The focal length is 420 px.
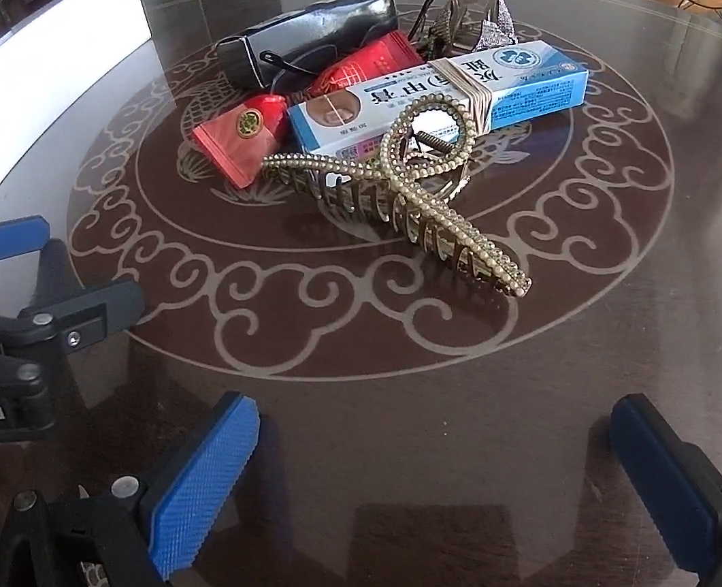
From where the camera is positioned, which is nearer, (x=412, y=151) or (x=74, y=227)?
(x=412, y=151)

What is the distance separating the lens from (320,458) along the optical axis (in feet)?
0.373

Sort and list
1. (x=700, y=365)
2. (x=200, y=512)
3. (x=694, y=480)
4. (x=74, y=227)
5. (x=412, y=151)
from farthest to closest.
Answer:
1. (x=74, y=227)
2. (x=412, y=151)
3. (x=700, y=365)
4. (x=200, y=512)
5. (x=694, y=480)

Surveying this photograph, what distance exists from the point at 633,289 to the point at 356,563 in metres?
0.127

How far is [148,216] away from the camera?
0.603 feet

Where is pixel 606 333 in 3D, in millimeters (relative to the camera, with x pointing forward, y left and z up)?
(120, -79, -14)

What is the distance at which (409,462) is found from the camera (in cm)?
10.9

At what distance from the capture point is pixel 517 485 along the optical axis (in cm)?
10.0

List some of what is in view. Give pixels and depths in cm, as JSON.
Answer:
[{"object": "blue-white box", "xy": [539, 82], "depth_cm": 16.1}]

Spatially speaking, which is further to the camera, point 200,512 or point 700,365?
point 700,365

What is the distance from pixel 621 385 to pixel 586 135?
132 mm

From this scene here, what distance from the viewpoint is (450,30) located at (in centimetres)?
19.9

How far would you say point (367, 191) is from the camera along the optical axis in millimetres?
145

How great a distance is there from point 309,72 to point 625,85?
7.68 inches

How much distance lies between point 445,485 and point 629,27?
39.8cm

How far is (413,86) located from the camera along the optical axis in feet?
0.555

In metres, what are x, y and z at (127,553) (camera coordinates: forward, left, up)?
(0.053, 0.042, -0.044)

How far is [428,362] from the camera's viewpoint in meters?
0.125
